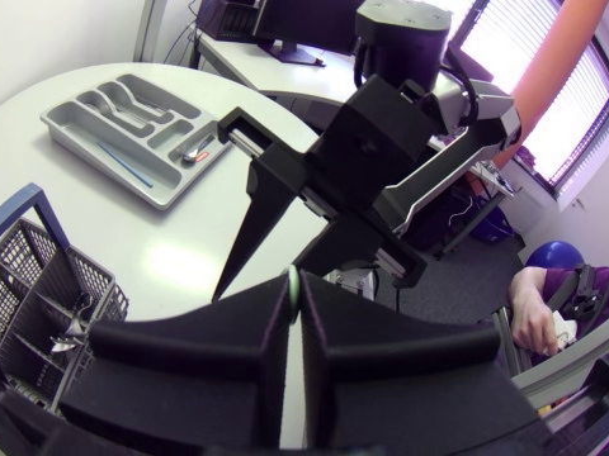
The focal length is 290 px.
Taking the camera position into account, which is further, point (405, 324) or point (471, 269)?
point (471, 269)

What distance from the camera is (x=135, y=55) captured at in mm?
703

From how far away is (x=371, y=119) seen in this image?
11.9cm

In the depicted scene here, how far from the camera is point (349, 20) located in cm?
118.2

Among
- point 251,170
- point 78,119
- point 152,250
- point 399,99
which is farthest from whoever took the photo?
point 78,119

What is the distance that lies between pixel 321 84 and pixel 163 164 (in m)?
0.944

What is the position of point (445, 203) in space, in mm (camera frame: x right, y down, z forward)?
(845, -135, 1566)

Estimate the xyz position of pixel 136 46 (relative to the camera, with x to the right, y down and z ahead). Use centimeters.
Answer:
(-54.8, -58.5, 67.9)

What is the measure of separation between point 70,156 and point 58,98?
0.258 metres

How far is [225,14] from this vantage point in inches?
38.19

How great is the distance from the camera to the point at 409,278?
0.582ft

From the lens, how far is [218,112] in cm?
68.3

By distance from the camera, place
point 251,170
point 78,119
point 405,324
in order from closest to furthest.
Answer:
point 405,324 → point 251,170 → point 78,119

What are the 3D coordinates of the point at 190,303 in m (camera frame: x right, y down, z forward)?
(-0.154, 0.106, 0.364)

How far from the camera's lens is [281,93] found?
94.0cm

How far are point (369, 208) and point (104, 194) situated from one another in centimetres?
43.9

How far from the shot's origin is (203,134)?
0.569 metres

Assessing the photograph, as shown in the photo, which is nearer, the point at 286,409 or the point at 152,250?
the point at 286,409

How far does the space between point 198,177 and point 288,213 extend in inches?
7.35

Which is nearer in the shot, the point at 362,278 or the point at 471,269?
the point at 362,278

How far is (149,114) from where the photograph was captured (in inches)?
21.15

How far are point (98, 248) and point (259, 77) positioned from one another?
0.845 m

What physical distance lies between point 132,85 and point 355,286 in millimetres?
693
